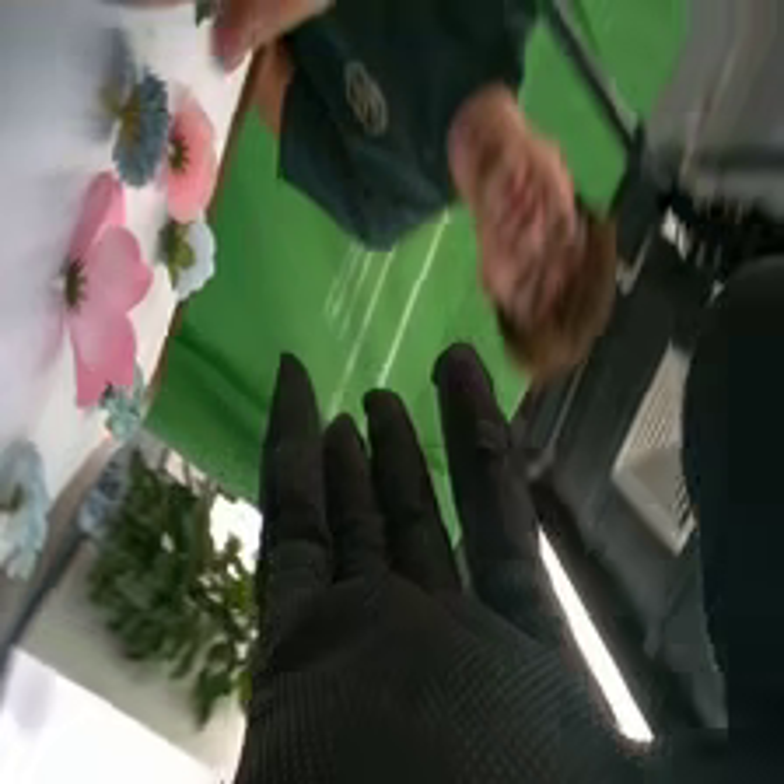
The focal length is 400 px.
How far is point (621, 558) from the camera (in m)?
2.288
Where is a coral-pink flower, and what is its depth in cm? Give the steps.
Pixel: (103, 274)
Edges: (64, 288), (148, 288)
Apparent size = 148 - 64 = 84 px
Real size ≈ 4.4 cm
Distance = focal length · real size / apparent size = 400 · 4.4 / 84 = 21.0 cm
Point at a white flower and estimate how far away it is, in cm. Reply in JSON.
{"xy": [26, 502], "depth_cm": 21.5}
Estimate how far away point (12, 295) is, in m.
0.175
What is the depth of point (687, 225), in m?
0.545
